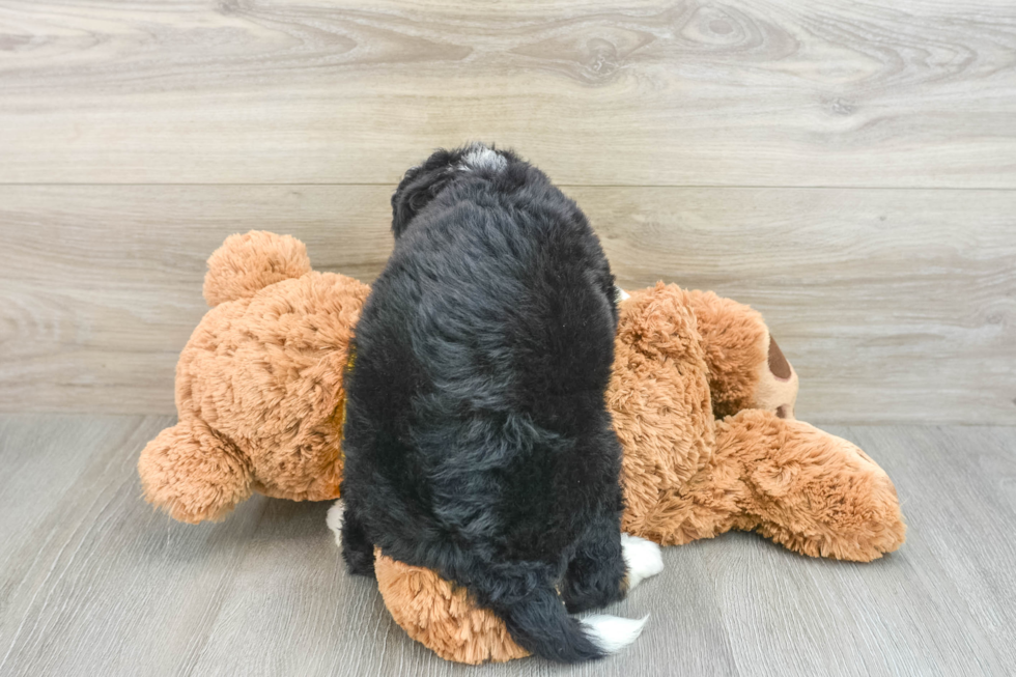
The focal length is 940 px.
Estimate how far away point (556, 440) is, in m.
0.506
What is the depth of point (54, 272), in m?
0.742
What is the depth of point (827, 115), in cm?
67.5
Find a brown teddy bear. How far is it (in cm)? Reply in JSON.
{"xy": [656, 403], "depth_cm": 57.8}
